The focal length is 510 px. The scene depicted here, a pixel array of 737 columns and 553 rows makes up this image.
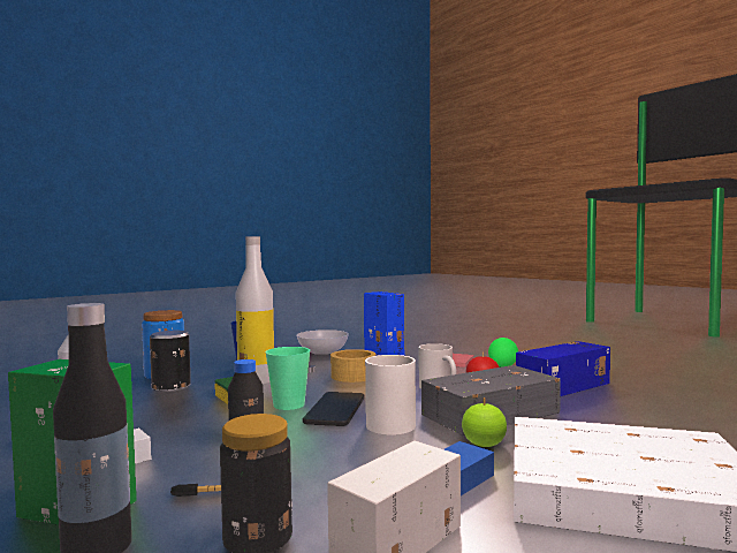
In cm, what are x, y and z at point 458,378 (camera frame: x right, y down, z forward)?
(15.0, 17.0, 85.0)

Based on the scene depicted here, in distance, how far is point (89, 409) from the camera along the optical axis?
0.451 metres

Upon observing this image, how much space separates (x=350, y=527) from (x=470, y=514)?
0.162 meters

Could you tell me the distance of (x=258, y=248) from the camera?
3.462ft

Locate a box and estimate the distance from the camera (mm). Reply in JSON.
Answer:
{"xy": [627, 482], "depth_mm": 510}

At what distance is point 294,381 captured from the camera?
875 mm

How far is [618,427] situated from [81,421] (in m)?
0.615

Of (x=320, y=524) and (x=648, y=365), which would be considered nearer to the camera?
(x=320, y=524)

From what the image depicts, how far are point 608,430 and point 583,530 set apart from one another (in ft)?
0.603

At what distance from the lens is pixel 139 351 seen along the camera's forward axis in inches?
54.26

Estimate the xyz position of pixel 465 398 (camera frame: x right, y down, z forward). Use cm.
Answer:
(14.3, 17.9, 75.2)

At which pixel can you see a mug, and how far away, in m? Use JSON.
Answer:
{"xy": [390, 394], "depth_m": 0.757}

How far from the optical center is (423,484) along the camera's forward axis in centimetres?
46.2

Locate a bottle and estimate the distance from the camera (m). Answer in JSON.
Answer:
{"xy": [91, 442], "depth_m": 0.452}

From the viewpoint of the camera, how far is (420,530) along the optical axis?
1.516 ft

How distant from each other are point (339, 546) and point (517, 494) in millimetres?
190

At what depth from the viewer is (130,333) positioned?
1671 millimetres

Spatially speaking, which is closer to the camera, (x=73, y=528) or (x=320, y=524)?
(x=73, y=528)

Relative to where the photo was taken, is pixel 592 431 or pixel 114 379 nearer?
pixel 114 379

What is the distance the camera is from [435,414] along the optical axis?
811 mm
